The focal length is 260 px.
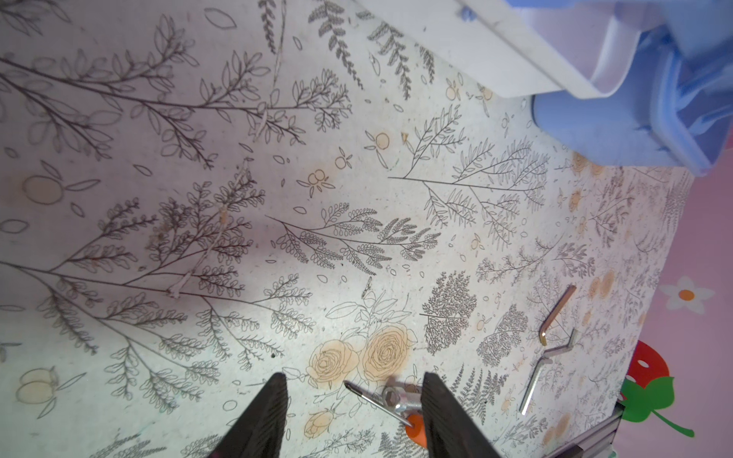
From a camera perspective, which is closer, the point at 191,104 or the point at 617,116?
the point at 191,104

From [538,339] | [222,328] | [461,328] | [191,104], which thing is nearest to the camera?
[191,104]

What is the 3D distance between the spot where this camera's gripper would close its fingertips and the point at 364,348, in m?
0.071

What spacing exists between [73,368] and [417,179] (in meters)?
0.176

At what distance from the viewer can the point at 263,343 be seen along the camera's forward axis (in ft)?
0.429

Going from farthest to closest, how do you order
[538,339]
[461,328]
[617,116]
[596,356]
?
[596,356] → [538,339] → [461,328] → [617,116]

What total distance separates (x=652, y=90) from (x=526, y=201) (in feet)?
0.305

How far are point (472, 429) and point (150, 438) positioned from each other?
13.7 centimetres

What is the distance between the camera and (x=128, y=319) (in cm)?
10.2

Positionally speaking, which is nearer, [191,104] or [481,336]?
[191,104]

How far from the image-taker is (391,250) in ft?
0.518

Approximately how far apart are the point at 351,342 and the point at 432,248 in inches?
3.08

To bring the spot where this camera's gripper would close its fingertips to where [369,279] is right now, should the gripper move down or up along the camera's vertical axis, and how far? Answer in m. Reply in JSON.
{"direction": "up", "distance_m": 0.028}

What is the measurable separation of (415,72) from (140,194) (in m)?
0.141

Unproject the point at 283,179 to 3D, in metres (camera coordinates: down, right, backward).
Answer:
(-0.026, -0.034, -0.119)

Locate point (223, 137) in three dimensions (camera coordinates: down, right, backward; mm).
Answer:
(-39, -54, -105)

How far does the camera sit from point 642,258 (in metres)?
0.392

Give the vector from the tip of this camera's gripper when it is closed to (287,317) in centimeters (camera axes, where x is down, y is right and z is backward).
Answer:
(-1.2, -3.5, -4.0)

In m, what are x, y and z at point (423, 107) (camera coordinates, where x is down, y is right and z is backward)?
(-0.071, 0.039, -0.148)

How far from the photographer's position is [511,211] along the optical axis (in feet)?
0.682

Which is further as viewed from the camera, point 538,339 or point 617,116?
point 538,339

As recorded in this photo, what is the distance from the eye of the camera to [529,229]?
22.6 centimetres

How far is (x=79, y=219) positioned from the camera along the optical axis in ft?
0.294

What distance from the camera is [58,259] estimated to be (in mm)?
89

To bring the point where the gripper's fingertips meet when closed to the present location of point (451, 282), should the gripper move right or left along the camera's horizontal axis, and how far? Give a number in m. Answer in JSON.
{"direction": "right", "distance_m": 0.072}

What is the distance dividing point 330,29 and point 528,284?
25.3cm

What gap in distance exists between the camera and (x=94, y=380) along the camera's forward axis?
10.1 cm
